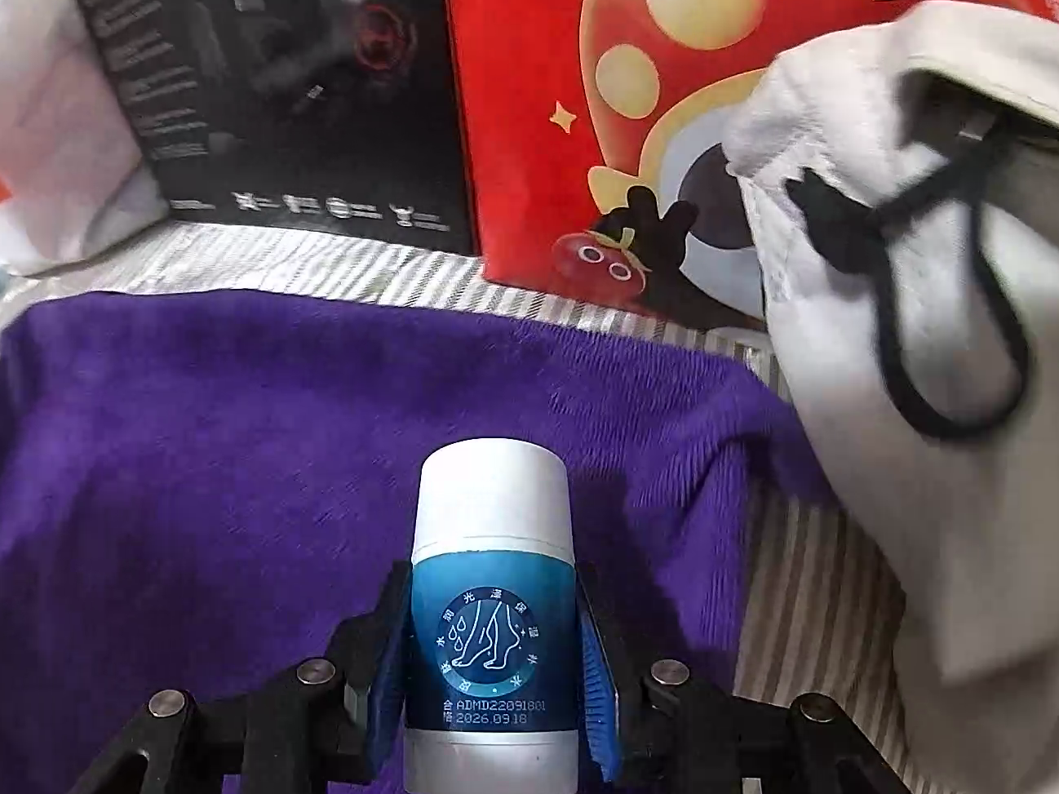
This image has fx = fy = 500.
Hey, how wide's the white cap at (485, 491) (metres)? Measured across, the white cap at (485, 491) comes to 0.032m.
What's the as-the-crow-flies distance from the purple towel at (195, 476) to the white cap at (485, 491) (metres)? A string stretched from the purple towel at (195, 476) to the white cap at (485, 491) would measure 0.117m.
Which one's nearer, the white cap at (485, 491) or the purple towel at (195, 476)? Between the white cap at (485, 491) and the purple towel at (195, 476), the lens is nearest to the white cap.
